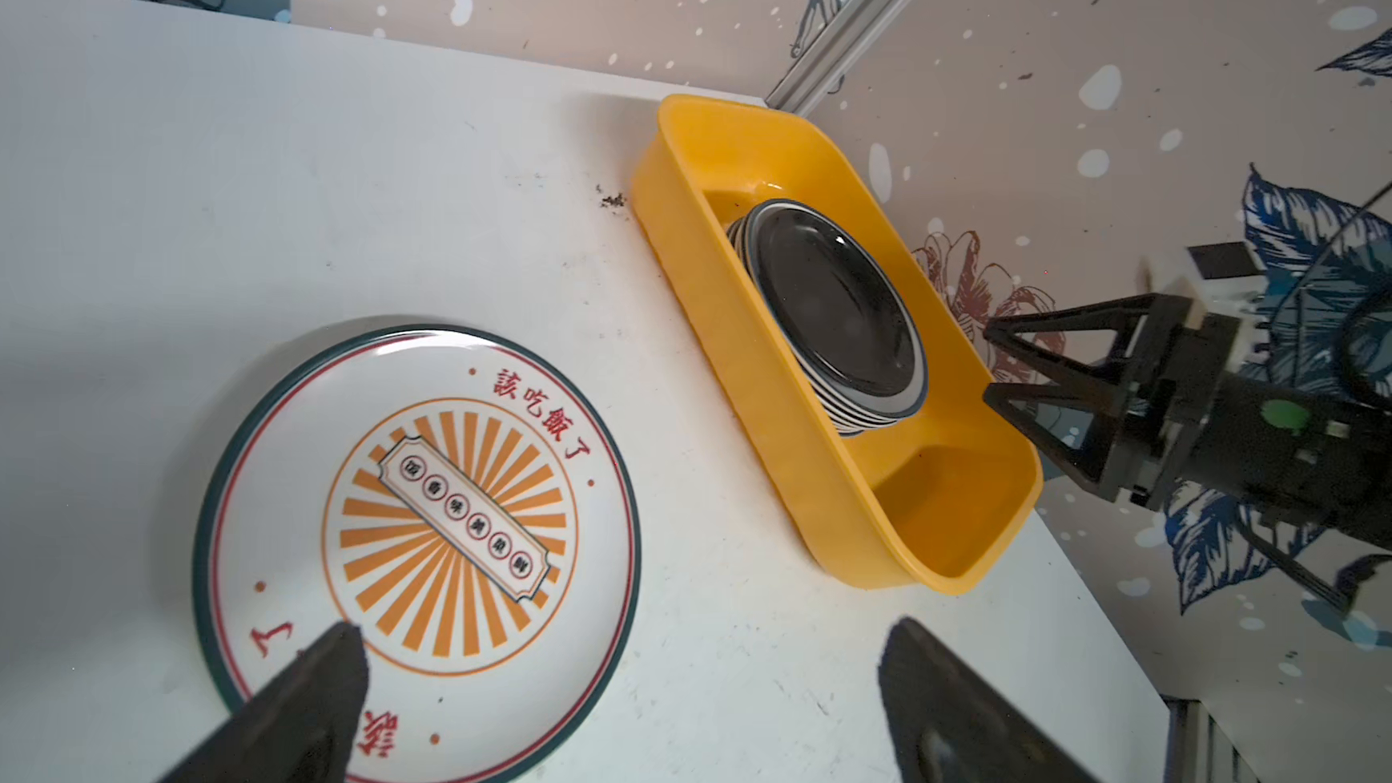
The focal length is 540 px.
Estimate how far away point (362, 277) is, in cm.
28.1
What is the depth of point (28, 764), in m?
0.15
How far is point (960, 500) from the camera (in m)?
0.42
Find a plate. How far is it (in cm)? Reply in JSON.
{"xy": [419, 502], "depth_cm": 24.2}
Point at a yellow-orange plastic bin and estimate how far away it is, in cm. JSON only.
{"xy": [910, 502], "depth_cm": 42.5}
